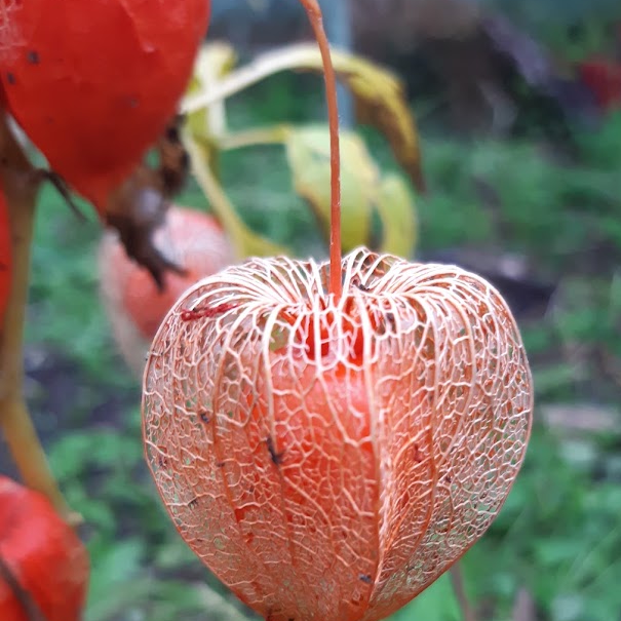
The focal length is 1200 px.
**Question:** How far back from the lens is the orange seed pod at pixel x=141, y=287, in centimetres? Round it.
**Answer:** approx. 29 cm

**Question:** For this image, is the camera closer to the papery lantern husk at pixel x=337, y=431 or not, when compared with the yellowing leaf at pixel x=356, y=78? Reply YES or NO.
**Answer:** YES

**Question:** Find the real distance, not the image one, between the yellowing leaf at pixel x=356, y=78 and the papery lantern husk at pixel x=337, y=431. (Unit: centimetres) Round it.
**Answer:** approx. 11 cm

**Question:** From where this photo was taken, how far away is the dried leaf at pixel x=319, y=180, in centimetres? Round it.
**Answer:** approx. 24 cm

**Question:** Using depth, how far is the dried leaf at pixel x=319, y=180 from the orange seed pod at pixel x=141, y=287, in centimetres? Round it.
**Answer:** approx. 7 cm

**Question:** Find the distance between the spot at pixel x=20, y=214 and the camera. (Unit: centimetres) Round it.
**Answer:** approx. 20 cm

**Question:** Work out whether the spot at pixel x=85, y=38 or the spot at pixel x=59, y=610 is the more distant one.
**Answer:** the spot at pixel x=59, y=610

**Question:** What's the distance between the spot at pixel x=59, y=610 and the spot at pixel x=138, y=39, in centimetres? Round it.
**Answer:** approx. 10 cm

